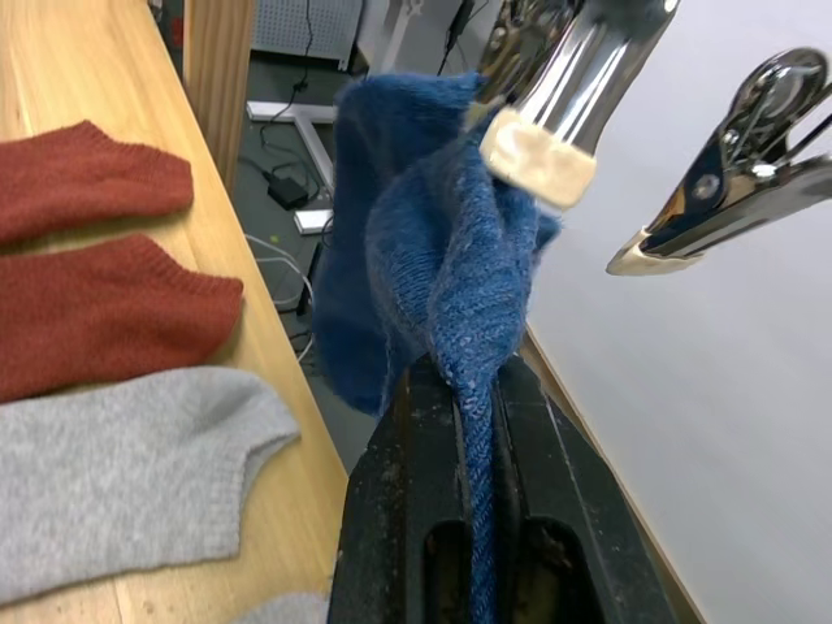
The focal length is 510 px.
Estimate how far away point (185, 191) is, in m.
0.309
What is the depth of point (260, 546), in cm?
21.6
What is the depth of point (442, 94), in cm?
13.0
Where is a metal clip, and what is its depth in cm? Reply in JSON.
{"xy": [775, 100], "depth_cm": 9.8}
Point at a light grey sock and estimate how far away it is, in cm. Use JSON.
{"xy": [128, 475], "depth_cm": 20.8}
